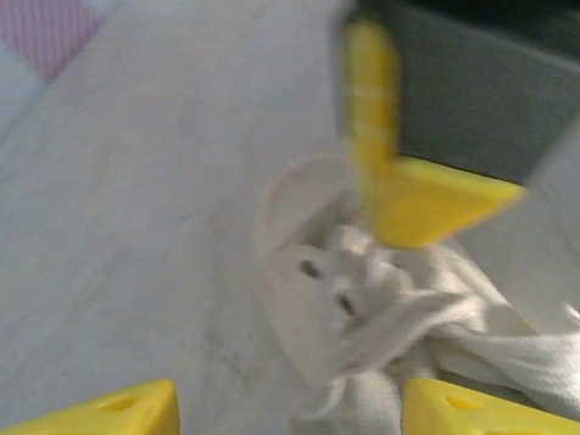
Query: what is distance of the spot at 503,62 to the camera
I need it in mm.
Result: 107 millimetres
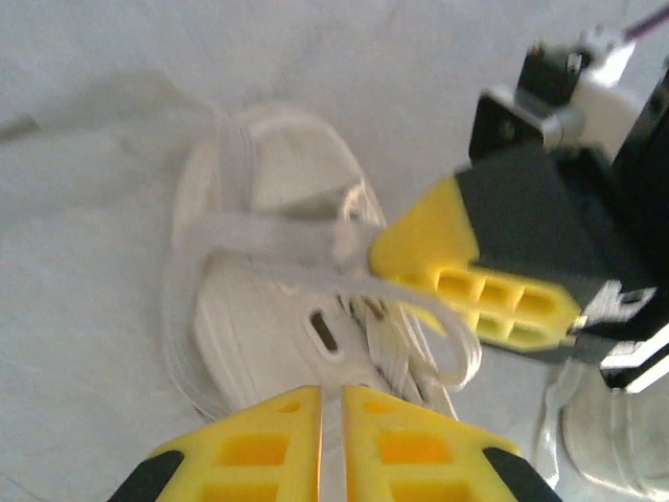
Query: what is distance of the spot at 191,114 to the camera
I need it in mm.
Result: 207 millimetres
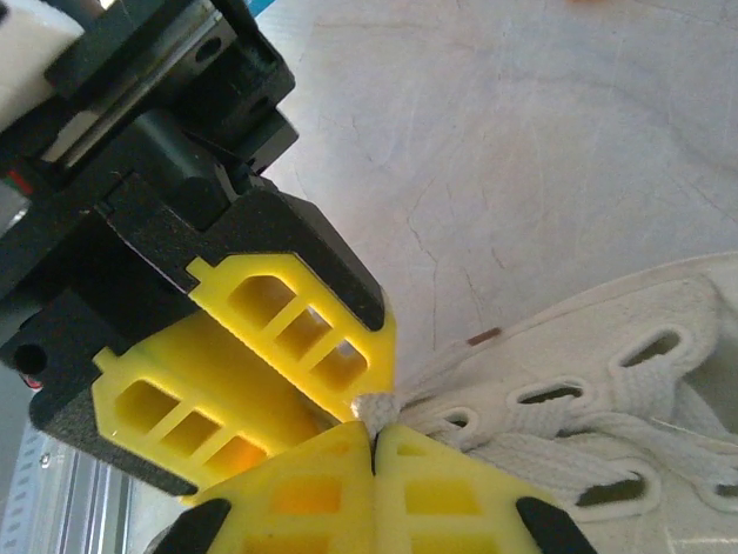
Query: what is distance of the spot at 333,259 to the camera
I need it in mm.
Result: 91 millimetres
